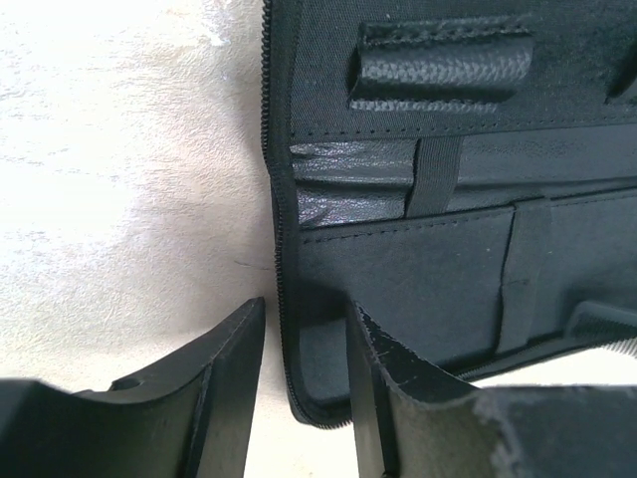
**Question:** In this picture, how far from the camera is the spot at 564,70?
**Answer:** I'd say 126 mm.

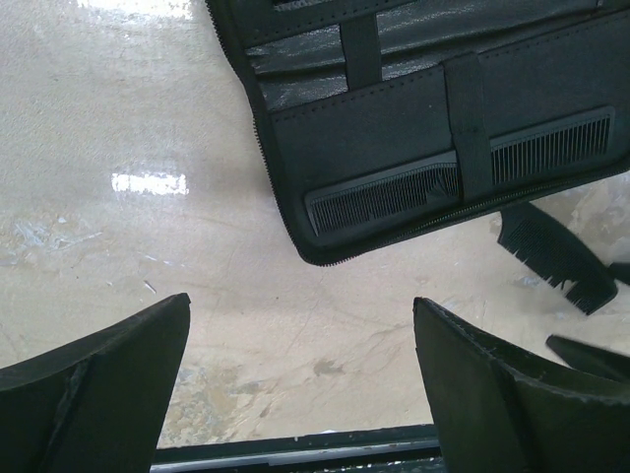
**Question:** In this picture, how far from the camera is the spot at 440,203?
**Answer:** I'd say 225 mm.

